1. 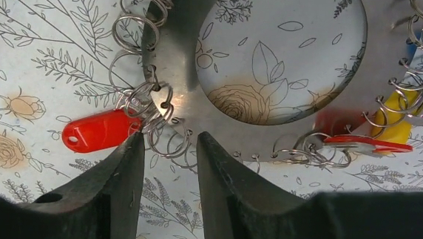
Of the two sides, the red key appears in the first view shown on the left.
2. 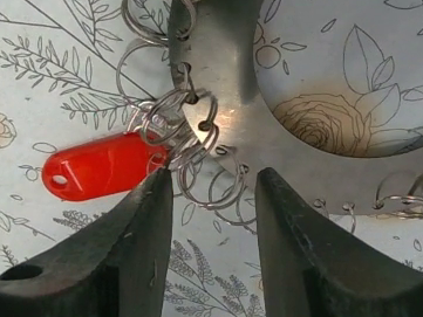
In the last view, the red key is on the left.
